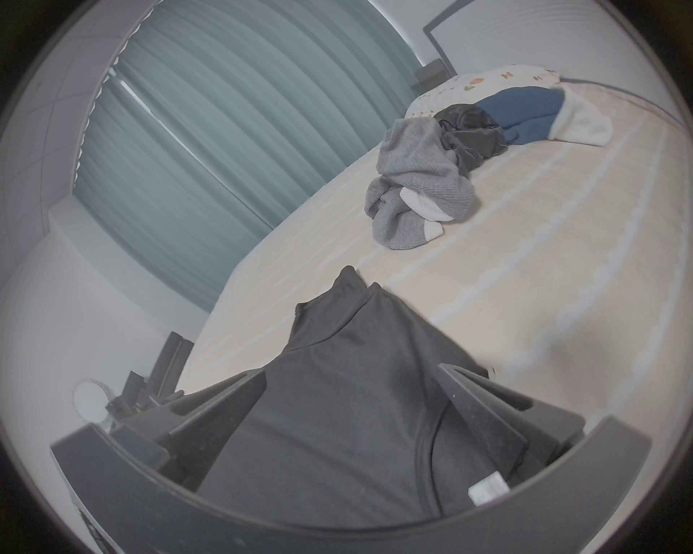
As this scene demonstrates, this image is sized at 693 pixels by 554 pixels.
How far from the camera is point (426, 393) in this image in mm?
127

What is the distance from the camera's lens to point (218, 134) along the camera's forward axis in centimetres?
103.5

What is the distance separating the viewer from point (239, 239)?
162.2cm

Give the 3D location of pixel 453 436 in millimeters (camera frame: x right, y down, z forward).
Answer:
(76, 113, 96)

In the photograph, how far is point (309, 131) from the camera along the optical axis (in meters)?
1.108

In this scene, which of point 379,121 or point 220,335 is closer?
point 220,335

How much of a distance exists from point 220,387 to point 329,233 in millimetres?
457

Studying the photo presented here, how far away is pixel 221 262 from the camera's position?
178.2 cm

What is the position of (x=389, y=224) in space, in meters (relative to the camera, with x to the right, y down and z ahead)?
(0.067, -0.082, 0.280)

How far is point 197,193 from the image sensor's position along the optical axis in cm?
130.7

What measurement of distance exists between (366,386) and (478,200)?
0.910 ft

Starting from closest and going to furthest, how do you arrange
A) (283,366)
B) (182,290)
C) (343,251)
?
(283,366) → (343,251) → (182,290)

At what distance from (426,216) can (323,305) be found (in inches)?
7.82

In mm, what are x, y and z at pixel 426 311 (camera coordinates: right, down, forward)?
(82, 35, 180)

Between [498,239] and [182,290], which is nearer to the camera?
[498,239]

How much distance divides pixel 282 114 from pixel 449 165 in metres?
1.422

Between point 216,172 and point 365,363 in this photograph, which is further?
point 216,172

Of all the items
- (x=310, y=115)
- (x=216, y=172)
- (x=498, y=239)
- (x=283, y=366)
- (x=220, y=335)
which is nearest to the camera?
(x=498, y=239)

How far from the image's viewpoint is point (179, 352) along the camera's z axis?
1.566 metres

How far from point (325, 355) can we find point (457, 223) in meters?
0.242

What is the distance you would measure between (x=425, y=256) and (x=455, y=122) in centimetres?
27.5

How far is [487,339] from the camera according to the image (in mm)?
127

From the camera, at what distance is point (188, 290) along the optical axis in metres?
2.029
